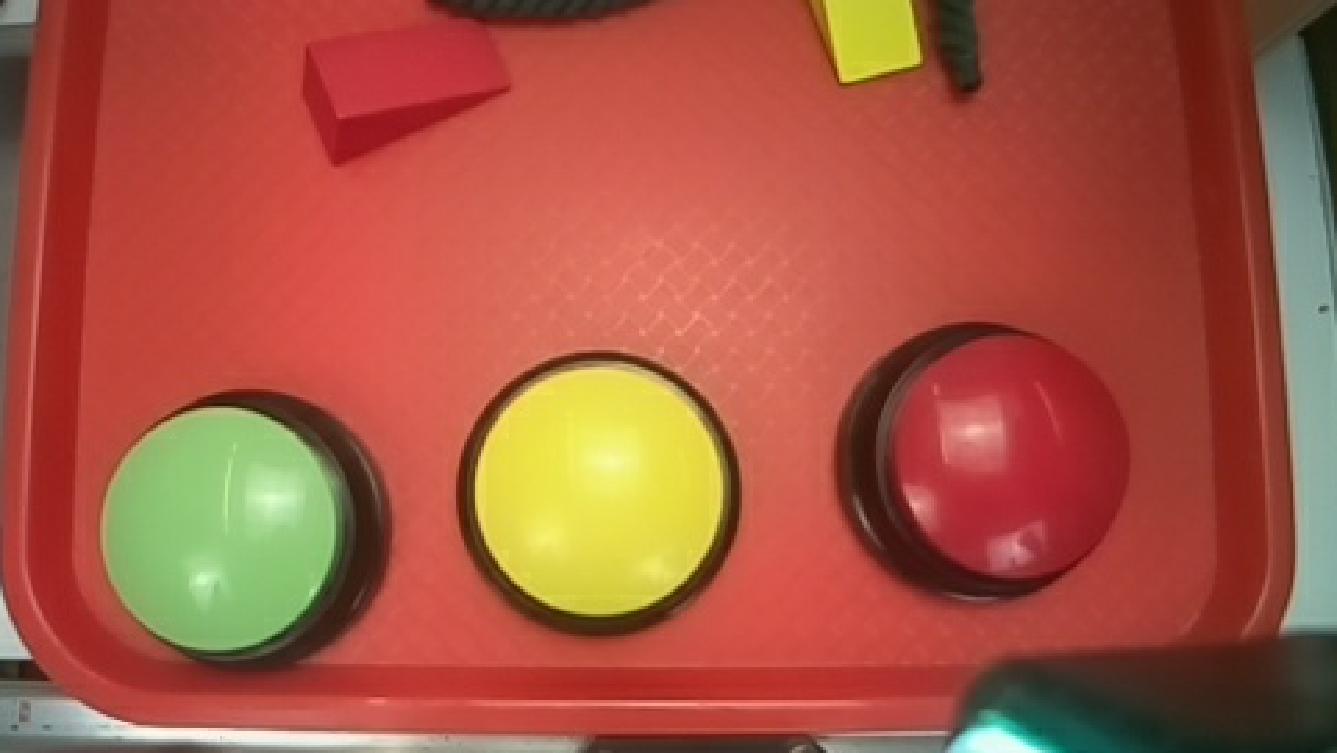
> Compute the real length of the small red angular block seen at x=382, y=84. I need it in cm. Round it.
roughly 7 centimeters
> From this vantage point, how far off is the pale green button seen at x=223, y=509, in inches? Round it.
roughly 10 inches
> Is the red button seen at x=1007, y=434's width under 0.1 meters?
yes
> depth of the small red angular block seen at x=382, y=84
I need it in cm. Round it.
roughly 30 centimeters
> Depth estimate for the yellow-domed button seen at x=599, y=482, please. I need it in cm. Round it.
roughly 26 centimeters
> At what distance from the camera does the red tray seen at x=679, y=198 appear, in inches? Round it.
roughly 12 inches
